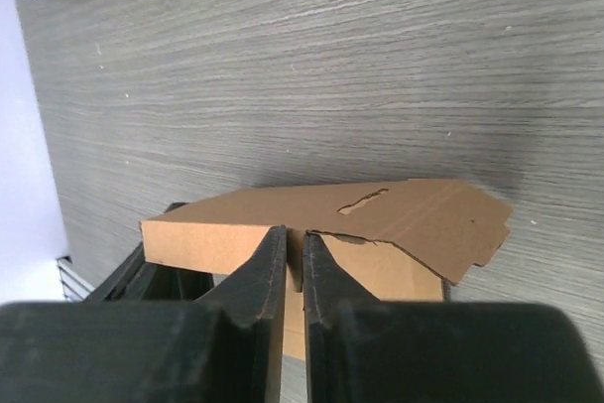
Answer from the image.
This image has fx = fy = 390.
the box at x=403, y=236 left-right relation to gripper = right
